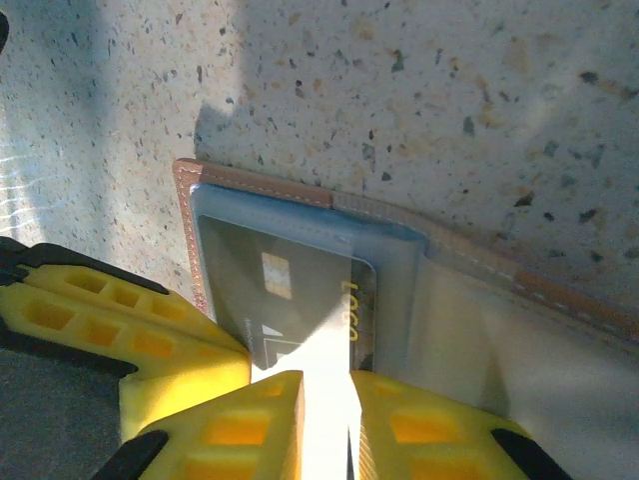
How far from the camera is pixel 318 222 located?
0.271ft

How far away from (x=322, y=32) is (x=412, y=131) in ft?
0.088

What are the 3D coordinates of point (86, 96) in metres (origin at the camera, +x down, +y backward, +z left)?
(-0.058, -0.151, 0.092)

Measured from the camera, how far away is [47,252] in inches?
4.43

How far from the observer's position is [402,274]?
76 mm

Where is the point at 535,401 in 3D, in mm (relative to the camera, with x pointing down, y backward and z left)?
(29, -72, -40)

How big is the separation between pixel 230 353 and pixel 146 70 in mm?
89

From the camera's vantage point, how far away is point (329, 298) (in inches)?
3.41

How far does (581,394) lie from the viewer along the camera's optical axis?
0.066 metres

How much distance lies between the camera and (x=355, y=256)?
7.8 cm

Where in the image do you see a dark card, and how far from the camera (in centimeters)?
[289, 300], 9.5 centimeters

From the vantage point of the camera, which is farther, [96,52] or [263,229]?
[96,52]

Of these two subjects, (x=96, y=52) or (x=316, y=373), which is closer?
(x=316, y=373)

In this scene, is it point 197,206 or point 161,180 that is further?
point 161,180

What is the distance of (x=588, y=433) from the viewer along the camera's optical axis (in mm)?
68

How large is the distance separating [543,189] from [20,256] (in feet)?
0.410

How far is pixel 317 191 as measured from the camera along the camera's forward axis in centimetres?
9.2

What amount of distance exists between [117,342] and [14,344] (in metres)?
0.020
